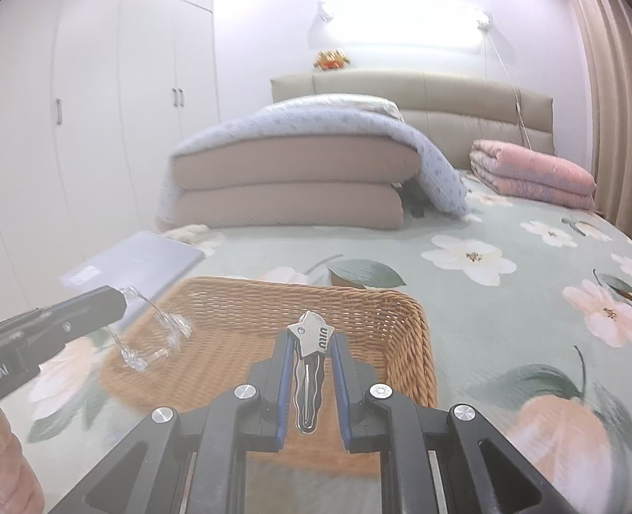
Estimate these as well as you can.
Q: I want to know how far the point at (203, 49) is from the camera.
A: 57.6 inches.
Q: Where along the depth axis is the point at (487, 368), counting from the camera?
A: 9.4 inches.
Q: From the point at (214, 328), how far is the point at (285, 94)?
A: 64.9 inches.
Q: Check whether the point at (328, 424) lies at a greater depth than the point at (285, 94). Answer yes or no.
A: No.
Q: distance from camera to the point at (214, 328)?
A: 12.5 inches.
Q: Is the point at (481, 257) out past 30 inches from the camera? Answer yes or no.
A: No.
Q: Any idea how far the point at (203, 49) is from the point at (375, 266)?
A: 81.3 inches.
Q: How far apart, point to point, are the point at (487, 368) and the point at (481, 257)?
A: 11.4 inches.
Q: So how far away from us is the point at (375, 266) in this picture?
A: 18.3 inches.
